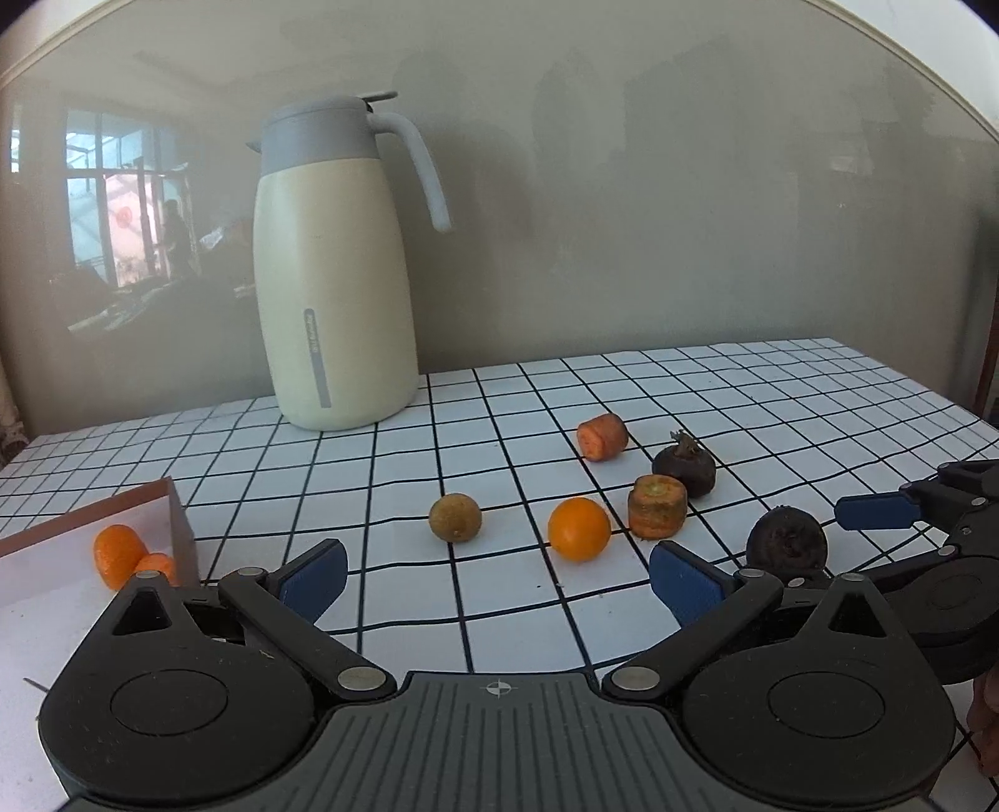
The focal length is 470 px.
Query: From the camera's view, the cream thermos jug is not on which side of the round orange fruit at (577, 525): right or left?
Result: right
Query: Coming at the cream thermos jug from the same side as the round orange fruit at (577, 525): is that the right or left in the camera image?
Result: right
